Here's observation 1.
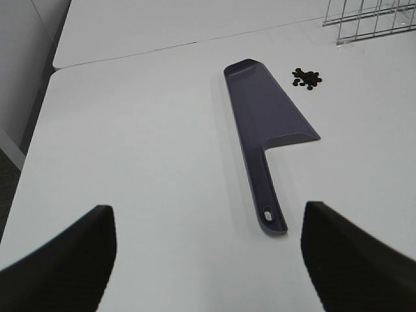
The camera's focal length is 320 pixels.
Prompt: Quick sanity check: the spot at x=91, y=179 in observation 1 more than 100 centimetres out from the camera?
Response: No.

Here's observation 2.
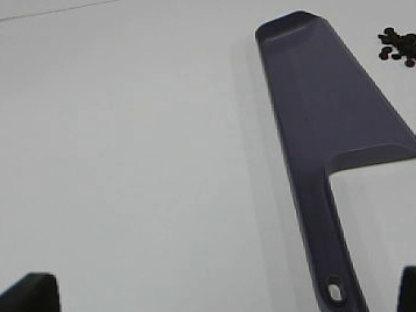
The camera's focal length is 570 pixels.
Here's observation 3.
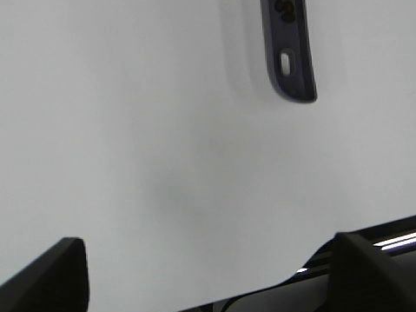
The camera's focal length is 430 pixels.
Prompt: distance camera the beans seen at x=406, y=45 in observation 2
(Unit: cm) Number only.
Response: 54.2

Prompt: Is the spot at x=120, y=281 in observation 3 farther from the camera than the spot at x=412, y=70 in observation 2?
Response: No.

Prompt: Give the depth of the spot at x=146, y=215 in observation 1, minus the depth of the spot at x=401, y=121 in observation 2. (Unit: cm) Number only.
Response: -6.8

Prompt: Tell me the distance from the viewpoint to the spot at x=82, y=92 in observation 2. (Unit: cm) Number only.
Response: 56.2

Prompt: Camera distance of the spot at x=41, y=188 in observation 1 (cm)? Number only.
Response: 46.2

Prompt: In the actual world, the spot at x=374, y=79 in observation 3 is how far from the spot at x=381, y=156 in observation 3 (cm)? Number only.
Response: 5.8

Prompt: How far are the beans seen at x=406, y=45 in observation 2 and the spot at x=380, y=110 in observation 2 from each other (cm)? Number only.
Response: 9.2

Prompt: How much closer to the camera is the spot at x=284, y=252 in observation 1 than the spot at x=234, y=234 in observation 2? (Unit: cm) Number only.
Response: 7.1

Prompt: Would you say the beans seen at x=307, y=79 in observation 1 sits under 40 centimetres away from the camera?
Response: No.

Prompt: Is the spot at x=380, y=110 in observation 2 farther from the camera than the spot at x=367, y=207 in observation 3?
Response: Yes.

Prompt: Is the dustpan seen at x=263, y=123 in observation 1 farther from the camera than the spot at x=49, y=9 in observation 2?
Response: No.

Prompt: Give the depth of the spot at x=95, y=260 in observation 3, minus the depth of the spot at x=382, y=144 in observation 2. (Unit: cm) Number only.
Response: -15.3

